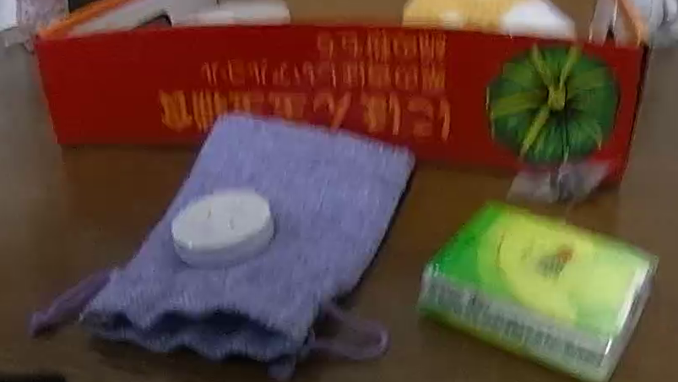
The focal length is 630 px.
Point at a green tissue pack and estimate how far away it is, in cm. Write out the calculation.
Location: (536, 292)
Opposite edges: (442, 246), (636, 326)
Span in pixels = √((636 − 442)² + (326 − 246)²) = 210 px
Physical span ≈ 6.7 cm
Distance from the camera = focal length × physical span / span in pixels = 630 × 6.7 / 210 = 20.1 cm
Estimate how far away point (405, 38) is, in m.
0.26
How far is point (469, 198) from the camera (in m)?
0.27
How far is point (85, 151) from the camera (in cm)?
31.9
